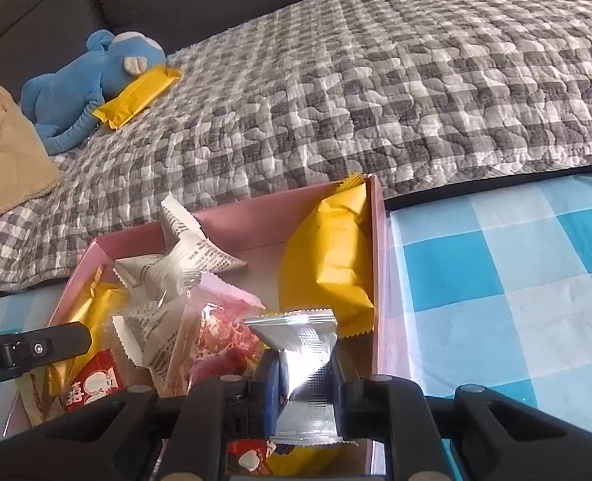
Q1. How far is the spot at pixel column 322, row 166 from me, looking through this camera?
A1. around 12.2 inches

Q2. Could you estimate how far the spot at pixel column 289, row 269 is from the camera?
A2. around 9.3 inches

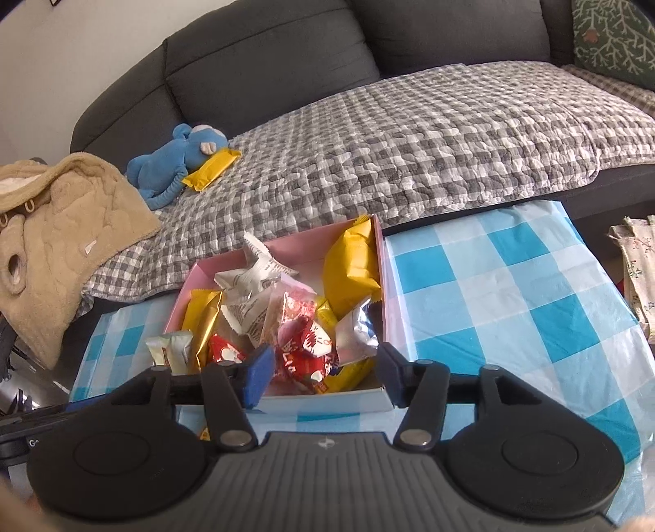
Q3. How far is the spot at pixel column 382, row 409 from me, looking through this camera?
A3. around 8.6 inches

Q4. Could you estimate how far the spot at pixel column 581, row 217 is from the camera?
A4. around 12.8 inches

